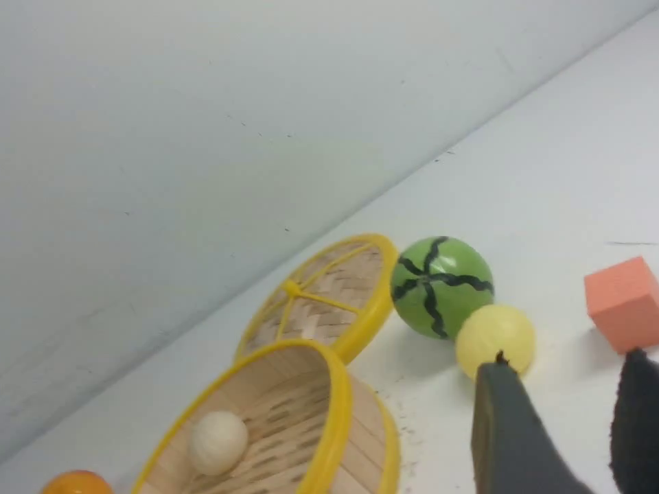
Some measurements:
[INFO] pixel (x=57, y=58) depth estimate: 723 mm
[INFO] shallower of pixel (x=102, y=175) and pixel (x=518, y=414): pixel (x=518, y=414)
[INFO] distance pixel (x=518, y=414) to pixel (x=464, y=343): 314 mm
[INFO] pixel (x=202, y=231) distance from lens: 836 mm
